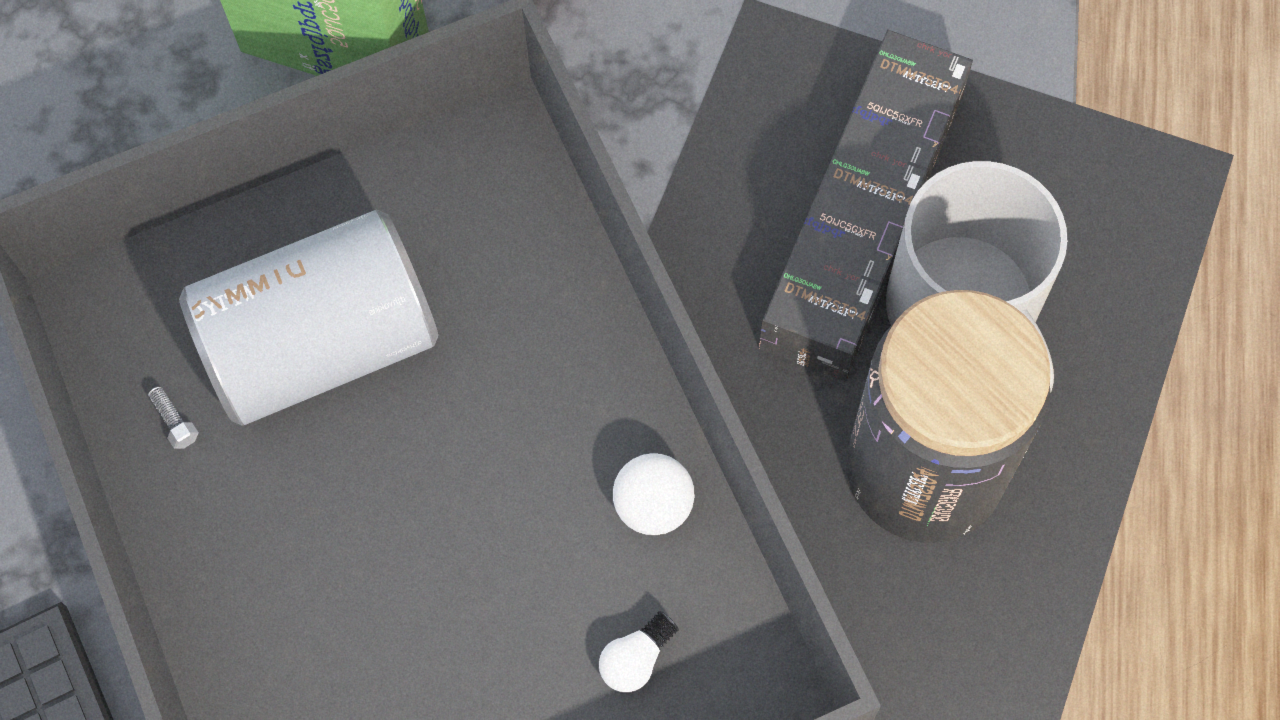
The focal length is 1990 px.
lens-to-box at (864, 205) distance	100.6 centimetres
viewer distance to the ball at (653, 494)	95.1 centimetres
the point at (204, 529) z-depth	98.8 centimetres
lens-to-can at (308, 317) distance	95.1 centimetres
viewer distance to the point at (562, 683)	95.8 centimetres
